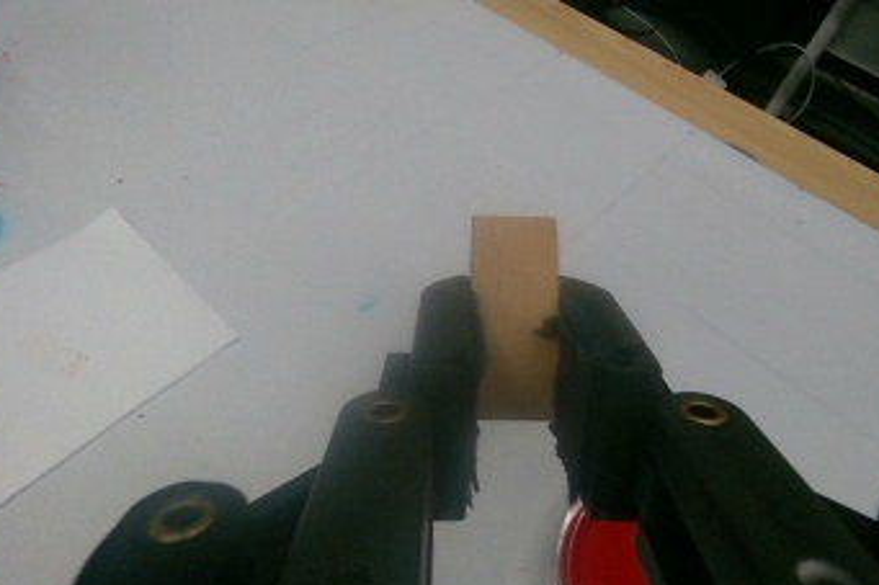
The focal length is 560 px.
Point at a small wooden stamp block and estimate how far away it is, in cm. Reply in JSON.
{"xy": [514, 310], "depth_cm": 9.6}
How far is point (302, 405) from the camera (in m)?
0.243
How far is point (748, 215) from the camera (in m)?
0.350
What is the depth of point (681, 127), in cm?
39.5
